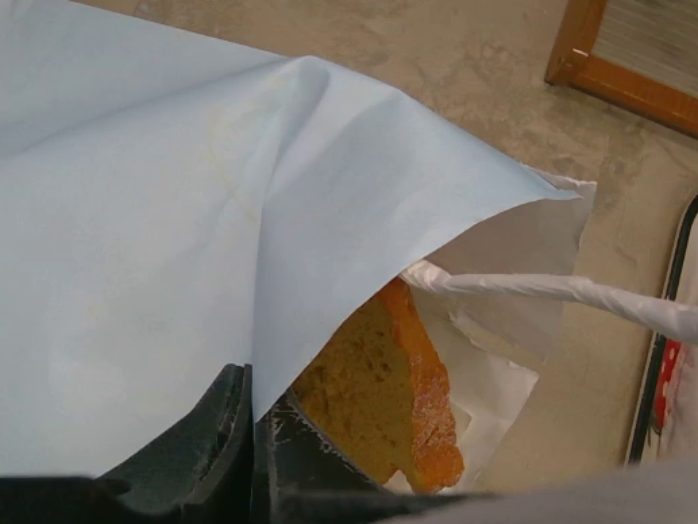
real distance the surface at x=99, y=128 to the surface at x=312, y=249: 15.3 cm
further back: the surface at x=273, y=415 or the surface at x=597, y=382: the surface at x=597, y=382
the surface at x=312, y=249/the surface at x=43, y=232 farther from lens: the surface at x=43, y=232
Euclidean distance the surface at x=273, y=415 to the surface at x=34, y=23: 28.5 cm
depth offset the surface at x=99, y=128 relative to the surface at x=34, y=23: -4.4 cm
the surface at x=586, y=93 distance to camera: 41.1 cm
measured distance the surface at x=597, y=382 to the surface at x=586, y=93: 19.2 cm
